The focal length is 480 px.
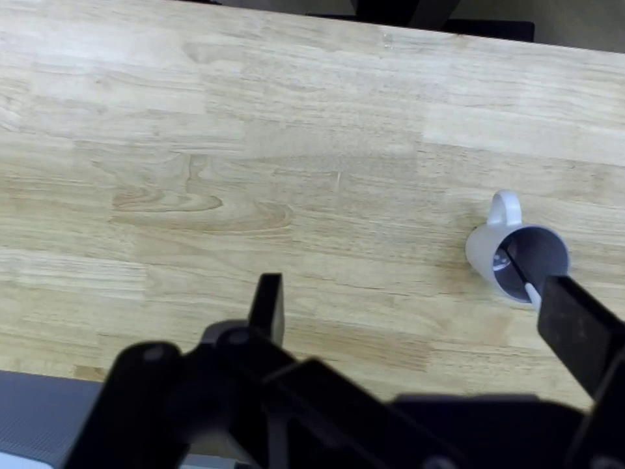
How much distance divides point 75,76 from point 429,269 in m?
0.524

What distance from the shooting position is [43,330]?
0.662 meters

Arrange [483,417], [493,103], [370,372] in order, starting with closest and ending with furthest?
1. [483,417]
2. [493,103]
3. [370,372]

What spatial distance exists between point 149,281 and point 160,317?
52 mm

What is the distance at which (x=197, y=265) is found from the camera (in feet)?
2.110

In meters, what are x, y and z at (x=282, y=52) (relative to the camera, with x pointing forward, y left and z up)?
(0.610, 0.037, 0.232)

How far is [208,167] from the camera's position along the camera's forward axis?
0.629m

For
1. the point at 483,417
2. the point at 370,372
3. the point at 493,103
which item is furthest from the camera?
the point at 370,372

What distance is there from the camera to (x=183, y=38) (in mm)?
613

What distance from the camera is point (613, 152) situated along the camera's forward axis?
605 mm

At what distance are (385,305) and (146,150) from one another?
1.233 feet

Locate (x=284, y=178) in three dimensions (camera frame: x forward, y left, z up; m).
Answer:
(0.626, 0.037, 0.073)

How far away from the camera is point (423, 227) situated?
62.5 cm

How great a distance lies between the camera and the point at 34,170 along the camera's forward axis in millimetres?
639

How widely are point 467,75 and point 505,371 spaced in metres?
0.396

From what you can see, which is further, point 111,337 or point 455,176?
point 111,337

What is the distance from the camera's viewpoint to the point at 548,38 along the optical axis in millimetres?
1250

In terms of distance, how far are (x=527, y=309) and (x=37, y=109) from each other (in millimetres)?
695

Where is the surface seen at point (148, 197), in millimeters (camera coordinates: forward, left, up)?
(636, 216, 49)

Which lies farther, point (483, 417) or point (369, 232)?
point (369, 232)

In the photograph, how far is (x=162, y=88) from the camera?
2.037 ft

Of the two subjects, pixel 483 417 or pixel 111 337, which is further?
pixel 111 337

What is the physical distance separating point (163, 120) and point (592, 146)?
21.81 inches
